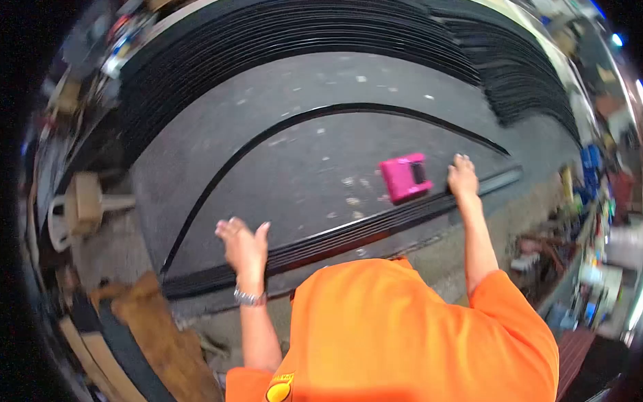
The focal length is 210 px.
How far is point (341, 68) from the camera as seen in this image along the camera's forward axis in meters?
0.493

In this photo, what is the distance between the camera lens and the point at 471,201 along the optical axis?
398 mm

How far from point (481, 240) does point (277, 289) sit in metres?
0.480

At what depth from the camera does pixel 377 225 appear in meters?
0.493

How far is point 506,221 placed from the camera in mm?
1369

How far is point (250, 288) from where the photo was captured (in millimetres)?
356

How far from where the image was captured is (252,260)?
382 millimetres

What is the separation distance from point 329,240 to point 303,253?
67 mm

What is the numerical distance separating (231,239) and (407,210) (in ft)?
1.366

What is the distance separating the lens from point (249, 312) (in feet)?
1.112

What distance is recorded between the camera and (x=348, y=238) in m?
0.487

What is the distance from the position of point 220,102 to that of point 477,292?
0.716m

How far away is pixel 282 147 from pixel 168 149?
1.052 ft

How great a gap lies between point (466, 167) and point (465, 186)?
3.49 inches

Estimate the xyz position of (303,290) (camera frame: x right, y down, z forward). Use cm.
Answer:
(-4.4, 20.1, 44.5)

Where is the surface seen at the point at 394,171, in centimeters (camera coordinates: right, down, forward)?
(16.9, -7.1, 46.8)

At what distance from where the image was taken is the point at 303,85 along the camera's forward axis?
0.491 meters

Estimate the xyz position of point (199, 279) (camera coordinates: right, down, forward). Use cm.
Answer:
(-31.4, 19.2, 44.2)
